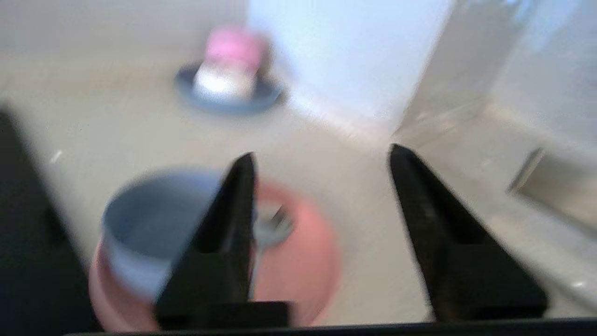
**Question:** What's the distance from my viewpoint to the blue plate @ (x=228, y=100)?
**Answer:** The camera is 52.6 centimetres from the blue plate @ (x=228, y=100).

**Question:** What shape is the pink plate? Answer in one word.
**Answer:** Round

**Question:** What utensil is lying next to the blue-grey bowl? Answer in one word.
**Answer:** Spoon

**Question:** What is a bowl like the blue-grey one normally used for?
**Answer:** It is normally used for holding food such as soup or cereal.

